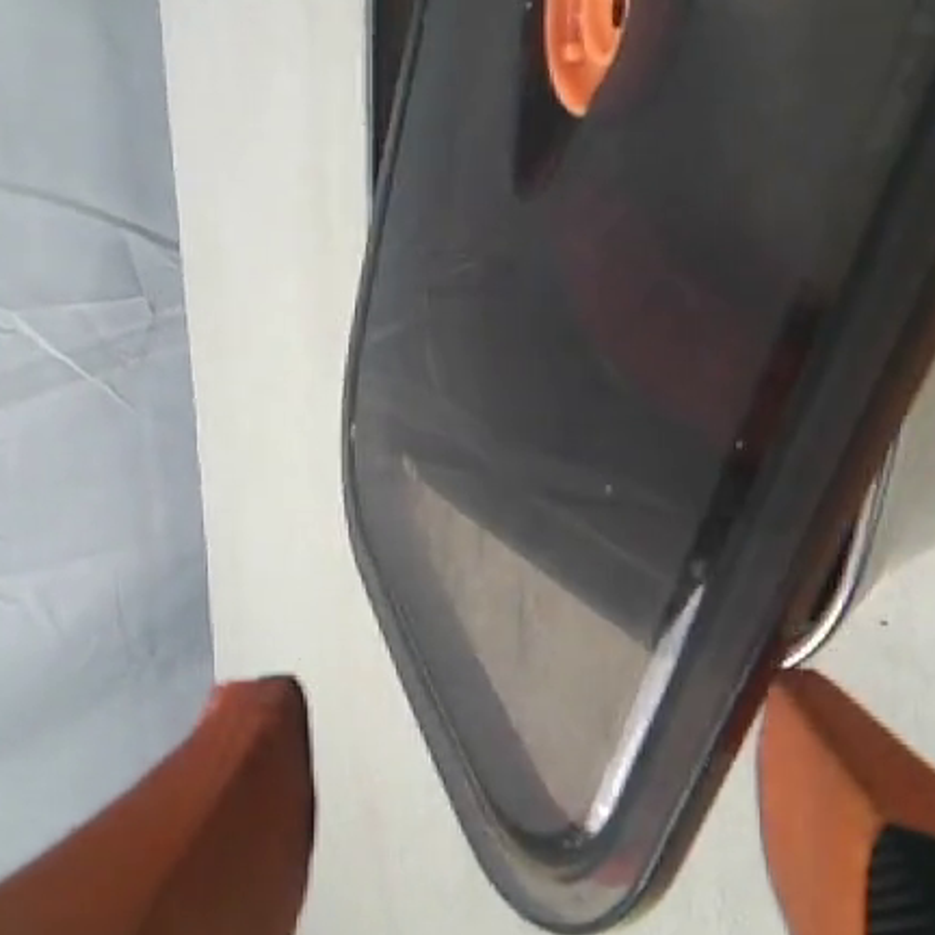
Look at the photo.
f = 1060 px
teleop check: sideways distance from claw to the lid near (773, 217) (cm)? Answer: 2.6 to the right
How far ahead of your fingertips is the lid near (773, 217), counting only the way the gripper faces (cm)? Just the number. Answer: 2.0
